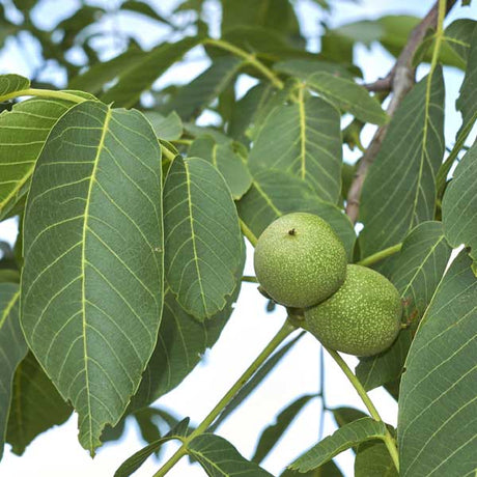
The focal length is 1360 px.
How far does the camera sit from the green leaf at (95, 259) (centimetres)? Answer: Looks like 56.7 centimetres.
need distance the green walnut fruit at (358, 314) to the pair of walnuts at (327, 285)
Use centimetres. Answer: Close to 2.0 centimetres.
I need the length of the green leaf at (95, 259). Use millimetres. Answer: I'd say 145 millimetres.
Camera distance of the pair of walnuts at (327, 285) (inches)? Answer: That's 24.4 inches.
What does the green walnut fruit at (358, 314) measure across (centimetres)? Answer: About 4.3 centimetres.
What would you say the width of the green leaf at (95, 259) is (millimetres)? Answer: About 56 millimetres across.
